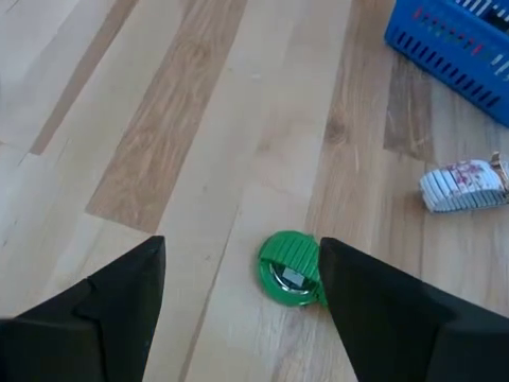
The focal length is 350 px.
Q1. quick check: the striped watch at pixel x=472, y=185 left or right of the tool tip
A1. right

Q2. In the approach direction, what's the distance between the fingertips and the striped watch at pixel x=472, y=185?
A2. 0.093 m

